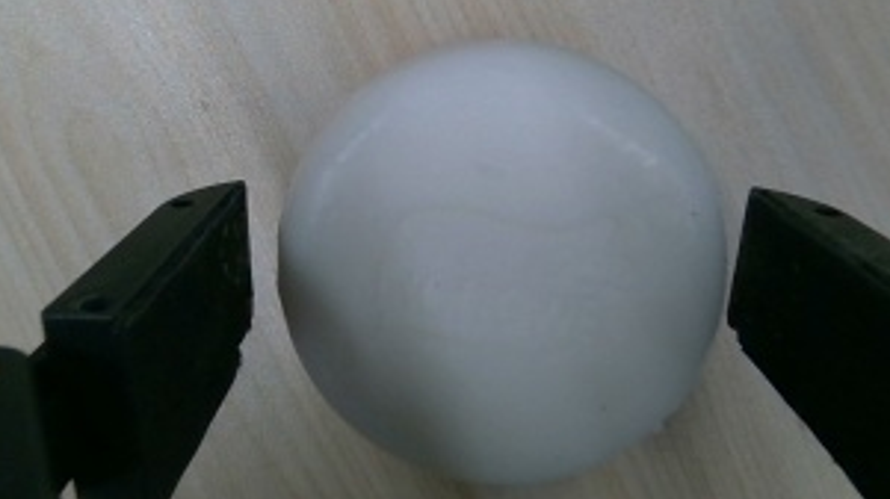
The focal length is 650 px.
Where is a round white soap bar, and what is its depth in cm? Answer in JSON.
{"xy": [504, 237], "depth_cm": 8.9}
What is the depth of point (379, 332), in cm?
9.1
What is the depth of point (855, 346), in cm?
7.1
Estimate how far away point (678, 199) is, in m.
0.088
